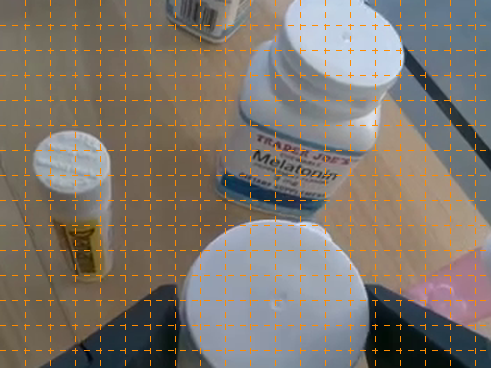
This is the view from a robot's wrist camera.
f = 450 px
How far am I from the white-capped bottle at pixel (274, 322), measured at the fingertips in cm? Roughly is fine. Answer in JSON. {"result_cm": 2}
